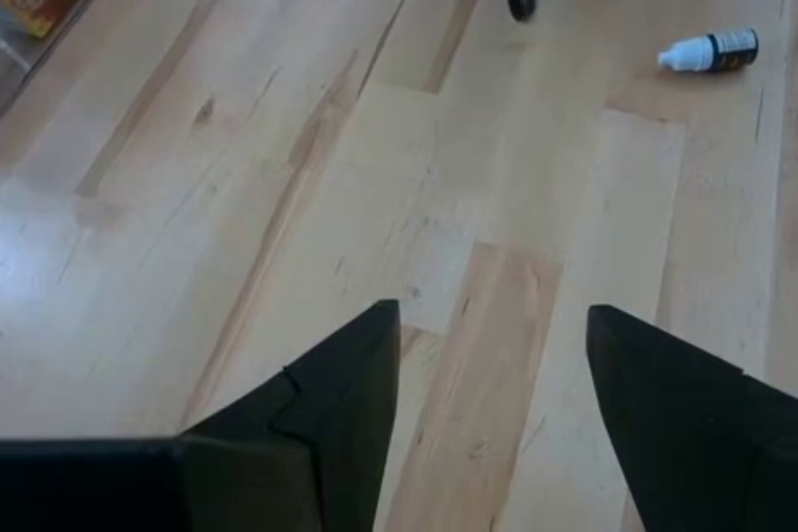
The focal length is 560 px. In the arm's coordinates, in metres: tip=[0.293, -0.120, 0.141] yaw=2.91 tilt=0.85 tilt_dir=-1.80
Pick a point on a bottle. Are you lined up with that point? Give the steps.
Bottle: pixel (716, 52)
Going straight down, the gripper lands at: (468, 432)
Gap right in the image ≈ 0.130 m
Gap up in the image ≈ 0.181 m
Image right, in the arm's axes = (cos(yaw), sin(yaw)) = (cos(2.91), sin(2.91)) = (-0.973, 0.230)
Image up, in the arm's axes = (-sin(yaw), cos(yaw)) = (-0.230, -0.973)
Move = gap right × image right + gap up × image up = 0.130 × (-0.973, 0.230) + 0.181 × (-0.230, -0.973) = (-0.168, -0.146) m
New position = tip + move = (0.293, -0.120) + (-0.168, -0.146) = (0.125, -0.266) m
Length of the move = √((-0.168)² + (-0.146)²) = 0.223 m
Lined up (within 0.02 m)? 0.223 ≥ 0.02, so no
